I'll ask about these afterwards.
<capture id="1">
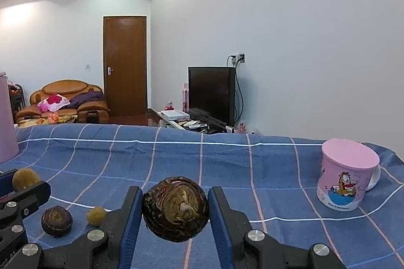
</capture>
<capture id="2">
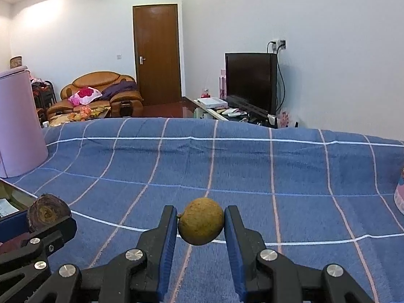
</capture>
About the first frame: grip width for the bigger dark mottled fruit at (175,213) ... 3 cm
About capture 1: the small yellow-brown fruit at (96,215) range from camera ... 25 cm
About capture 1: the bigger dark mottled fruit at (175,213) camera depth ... 11 cm
